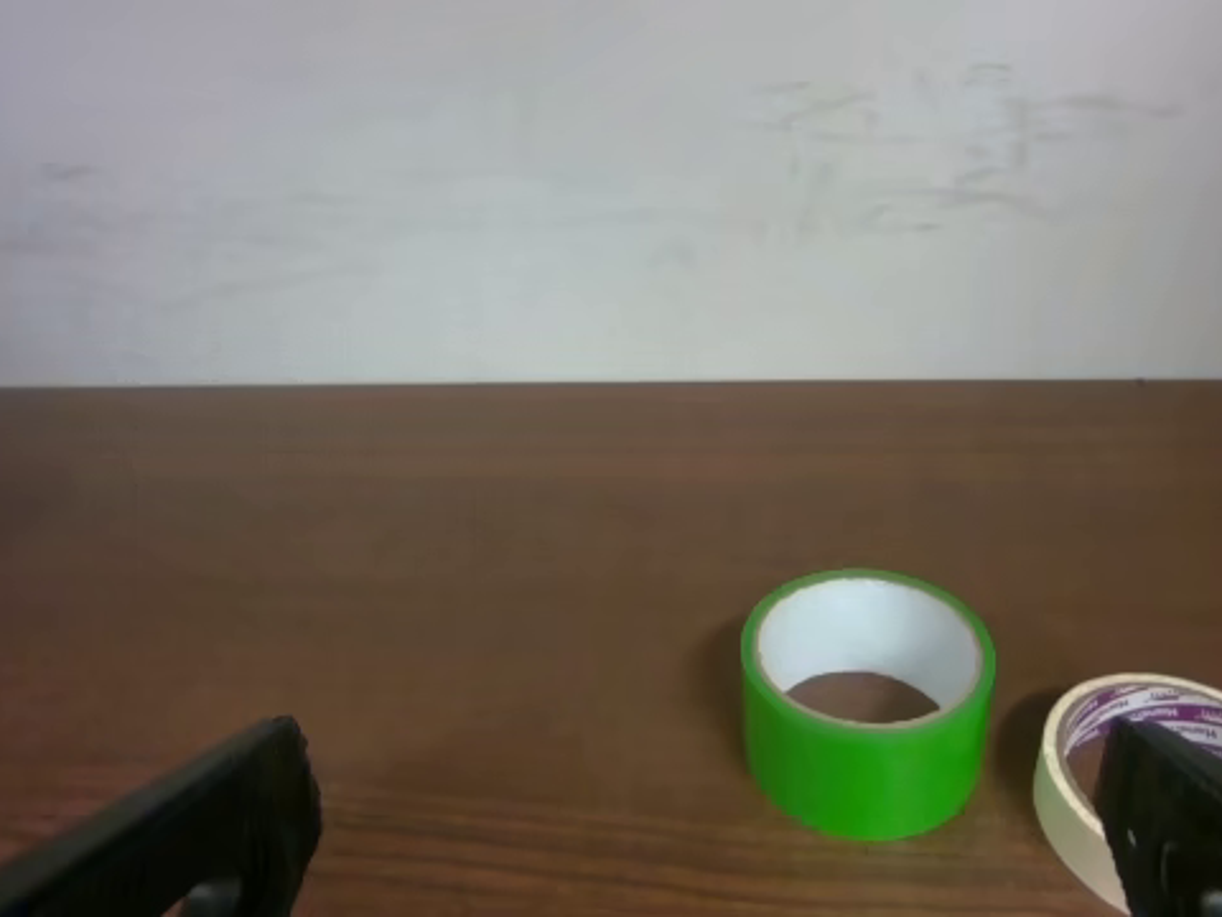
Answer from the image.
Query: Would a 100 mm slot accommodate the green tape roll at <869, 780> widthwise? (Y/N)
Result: Y.
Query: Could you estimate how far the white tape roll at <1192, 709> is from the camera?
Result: About 303 mm.
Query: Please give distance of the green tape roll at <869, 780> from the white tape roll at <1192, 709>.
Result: About 131 mm.
